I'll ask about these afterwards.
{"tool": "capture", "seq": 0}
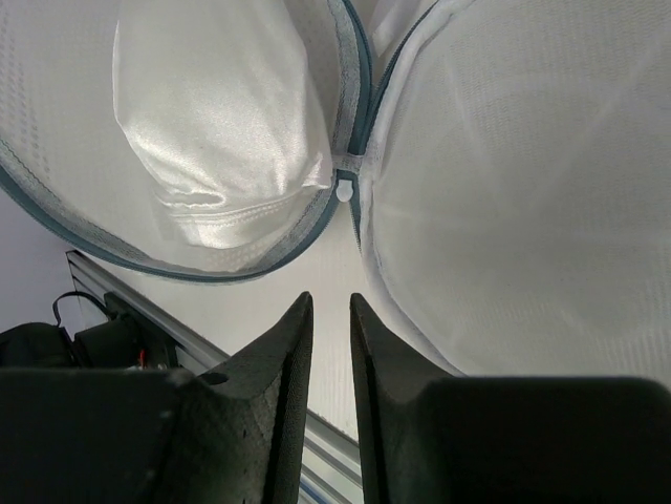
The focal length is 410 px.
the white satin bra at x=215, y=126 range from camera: 5 inches.
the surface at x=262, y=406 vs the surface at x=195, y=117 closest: The surface at x=262, y=406.
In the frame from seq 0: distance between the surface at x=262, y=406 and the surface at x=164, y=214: 5 inches.
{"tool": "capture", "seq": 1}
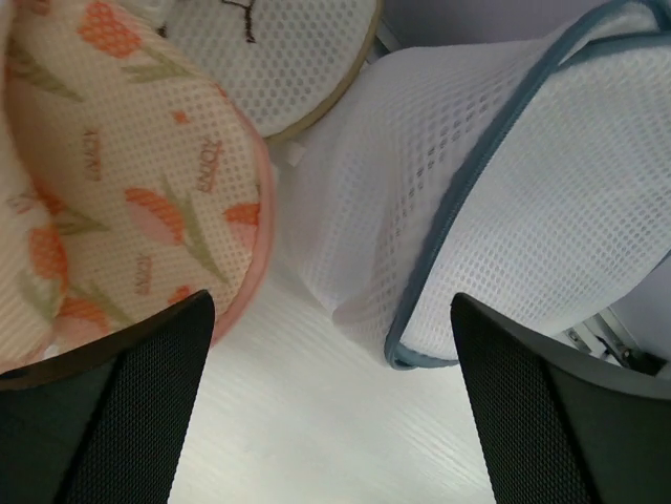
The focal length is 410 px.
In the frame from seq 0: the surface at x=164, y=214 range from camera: 6 inches.
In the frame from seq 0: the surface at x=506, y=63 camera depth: 5 inches.
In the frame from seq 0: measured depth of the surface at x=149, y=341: 18 inches.
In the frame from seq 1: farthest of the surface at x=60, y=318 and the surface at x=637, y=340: The surface at x=637, y=340.
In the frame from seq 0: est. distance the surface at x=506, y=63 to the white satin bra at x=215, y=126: 4 inches.
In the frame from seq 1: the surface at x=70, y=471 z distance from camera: 3 inches.
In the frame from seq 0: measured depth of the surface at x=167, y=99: 5 inches.
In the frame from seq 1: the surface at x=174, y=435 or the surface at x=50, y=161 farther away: The surface at x=50, y=161.
